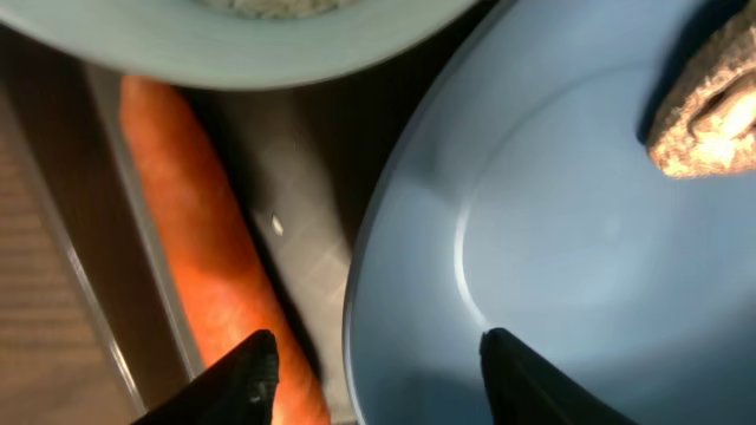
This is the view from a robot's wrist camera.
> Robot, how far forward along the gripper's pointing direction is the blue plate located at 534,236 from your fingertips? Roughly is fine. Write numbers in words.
Five centimetres
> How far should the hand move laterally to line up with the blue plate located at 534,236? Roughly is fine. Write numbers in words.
Right six centimetres
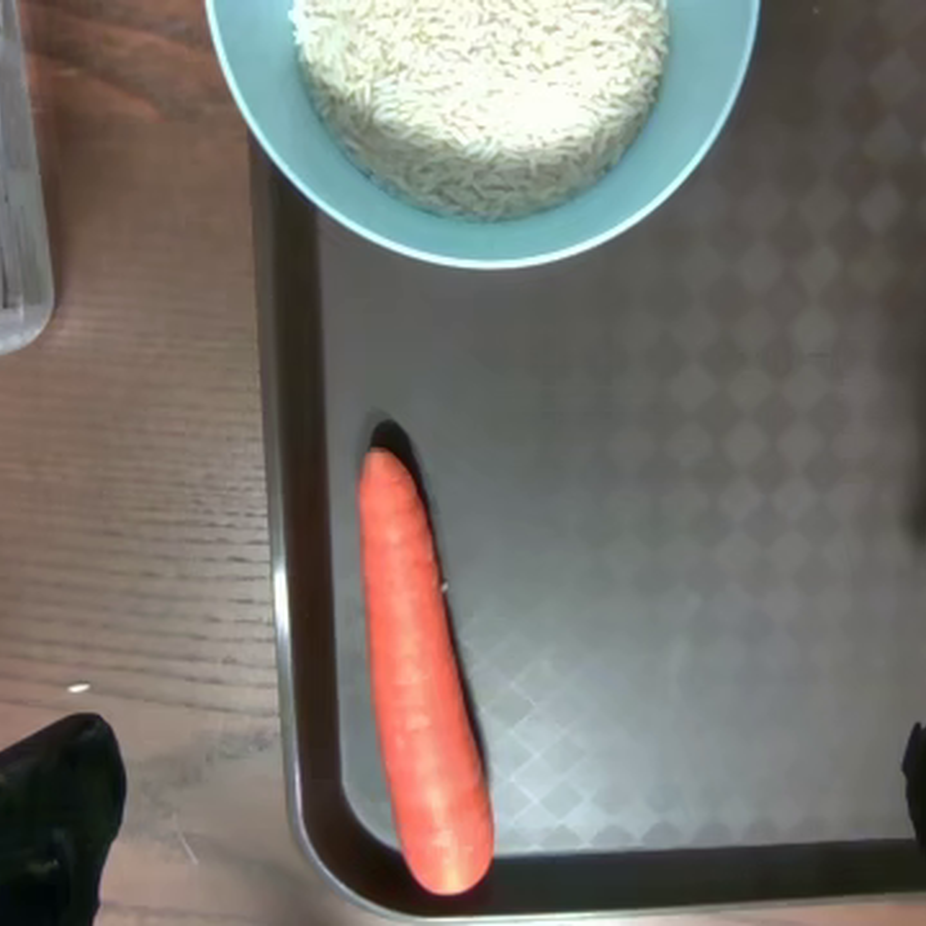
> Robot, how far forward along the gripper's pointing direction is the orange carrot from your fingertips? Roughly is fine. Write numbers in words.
Eleven centimetres
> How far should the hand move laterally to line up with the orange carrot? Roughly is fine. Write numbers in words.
Left three centimetres
